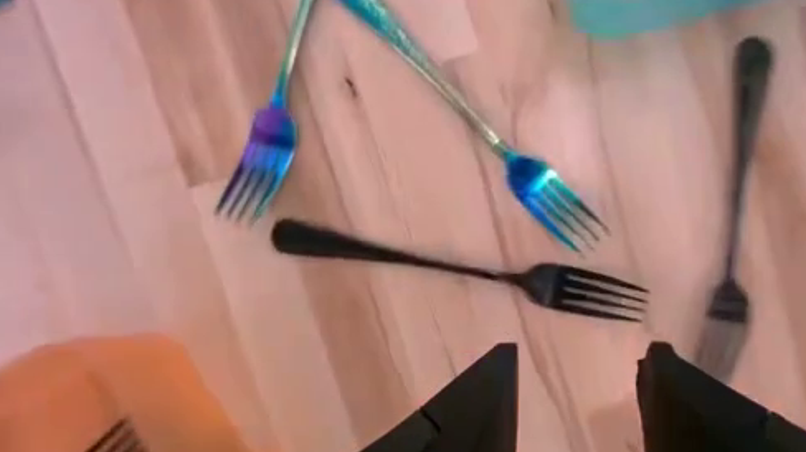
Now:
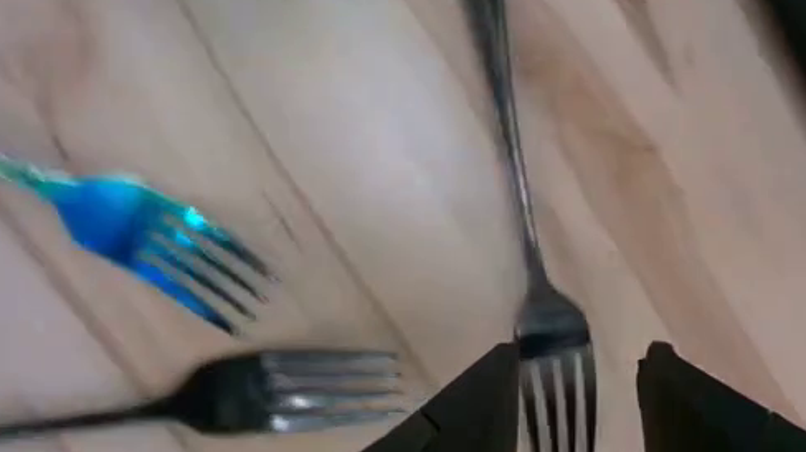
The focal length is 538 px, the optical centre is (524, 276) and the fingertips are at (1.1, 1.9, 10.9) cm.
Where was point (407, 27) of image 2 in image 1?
[700, 117]
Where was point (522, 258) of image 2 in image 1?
[721, 264]
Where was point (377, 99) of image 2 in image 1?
[671, 154]
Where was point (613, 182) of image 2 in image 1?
[787, 234]
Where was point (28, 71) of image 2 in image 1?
[513, 97]
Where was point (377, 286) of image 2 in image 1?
[641, 254]
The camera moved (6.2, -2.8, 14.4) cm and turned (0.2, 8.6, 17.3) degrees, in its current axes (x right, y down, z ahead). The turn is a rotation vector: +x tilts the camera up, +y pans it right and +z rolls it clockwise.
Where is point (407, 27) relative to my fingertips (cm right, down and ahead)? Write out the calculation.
In image 1: (700, 117)
Lens distortion: small
Without the rotation = (700, 117) rotated by (-0.2, -8.6, -17.3) degrees = (563, 92)
Parallax in x = 563 - 407 = 156 px
Pixels from centre = 563 - 524 = 39 px
Depth = (focal length · move right - pixels from centre · move ahead) / parallax = (538 · 6.2 - 39 · 14.4) / 156 = (3335.6 - 561.6) / 156 = 2774 / 156 = 17.8 cm
Right of the camera = (x - centre x) · depth / focal length = (407 - 524) · 17.8 / 538 = -3.9 cm
Down from the camera = (y - centre y) · depth / focal length = (27 - 276) · 17.8 / 538 = -8.2 cm
Offset = (right, down, depth) - fingertips = (-3.9, -8.2, 17.8) - (1.1, 1.9, 10.9) = (-5.0, -10.1, 6.9) cm
Would the fingertips close on that exact spot? no
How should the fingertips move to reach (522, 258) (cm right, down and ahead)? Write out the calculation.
In image 1: (721, 264)
Lens distortion: small
Without the rotation = (721, 264) rotated by (-0.2, -8.6, -17.3) degrees = (623, 222)
Parallax in x = 623 - 522 = 101 px
Pixels from centre = 623 - 524 = 99 px
Depth = (focal length · move right - pixels from centre · move ahead) / parallax = (538 · 6.2 - 99 · 14.4) / 101 = (3335.6 - 1425.6) / 101 = 1910 / 101 = 18.9 cm
Right of the camera = (x - centre x) · depth / focal length = (522 - 524) · 18.9 / 538 = -0.1 cm
Down from the camera = (y - centre y) · depth / focal length = (258 - 276) · 18.9 / 538 = -0.6 cm
Offset = (right, down, depth) - fingertips = (-0.1, -0.6, 18.9) - (1.1, 1.9, 10.9) = (-1.2, -2.5, 8.0) cm
Would the fingertips close on that exact spot? no
